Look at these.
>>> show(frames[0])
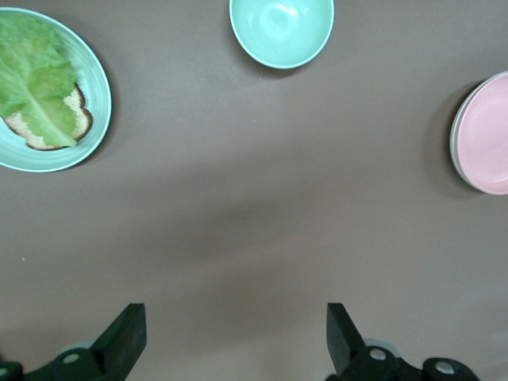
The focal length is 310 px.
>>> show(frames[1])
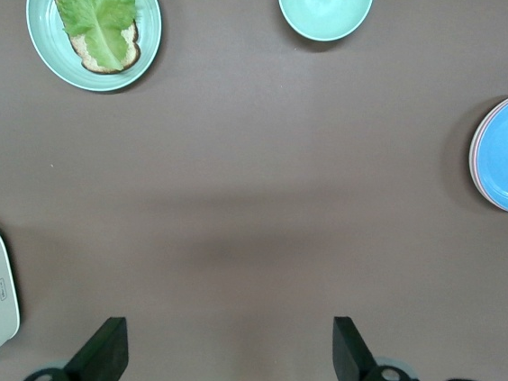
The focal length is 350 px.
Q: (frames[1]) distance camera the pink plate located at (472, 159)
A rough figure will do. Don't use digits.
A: Five hundred sixty-seven millimetres
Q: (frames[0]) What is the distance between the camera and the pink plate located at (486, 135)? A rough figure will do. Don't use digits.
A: Five hundred fourteen millimetres
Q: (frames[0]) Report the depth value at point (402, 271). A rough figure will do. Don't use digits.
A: Five hundred sixty-four millimetres
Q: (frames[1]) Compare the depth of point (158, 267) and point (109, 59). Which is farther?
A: Point (158, 267)
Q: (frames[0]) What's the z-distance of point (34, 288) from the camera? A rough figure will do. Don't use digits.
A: Four hundred seventy-three millimetres
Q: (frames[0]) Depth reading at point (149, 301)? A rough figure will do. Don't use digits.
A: Five hundred six millimetres
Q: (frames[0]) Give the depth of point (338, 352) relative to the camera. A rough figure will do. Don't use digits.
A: One hundred twenty-seven millimetres
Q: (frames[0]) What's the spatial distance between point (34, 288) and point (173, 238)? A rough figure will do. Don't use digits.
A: Two hundred twenty-eight millimetres
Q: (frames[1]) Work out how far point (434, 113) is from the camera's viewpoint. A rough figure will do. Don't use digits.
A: Five hundred seventy-one millimetres
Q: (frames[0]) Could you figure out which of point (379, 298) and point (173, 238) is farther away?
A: Point (379, 298)
